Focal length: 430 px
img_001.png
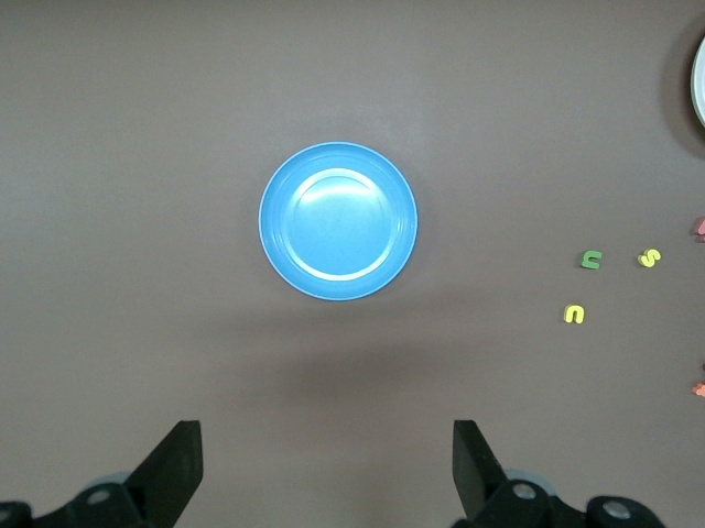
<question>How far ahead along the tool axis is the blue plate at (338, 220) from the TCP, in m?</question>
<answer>0.394 m</answer>
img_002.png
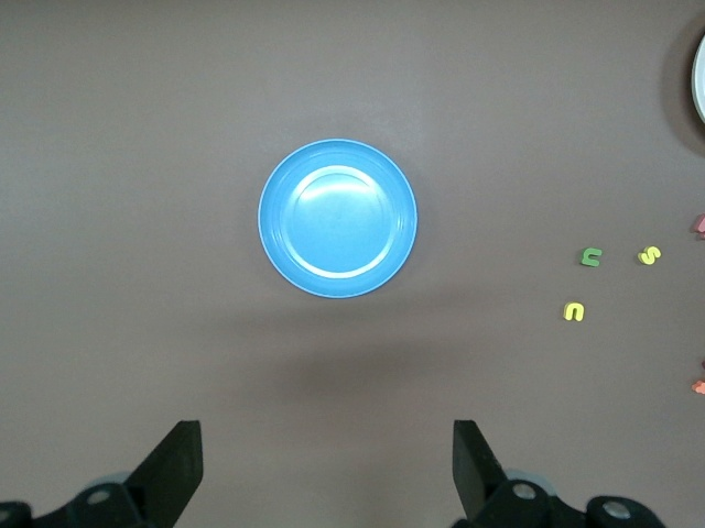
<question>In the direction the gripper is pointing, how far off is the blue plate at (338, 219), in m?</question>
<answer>0.393 m</answer>
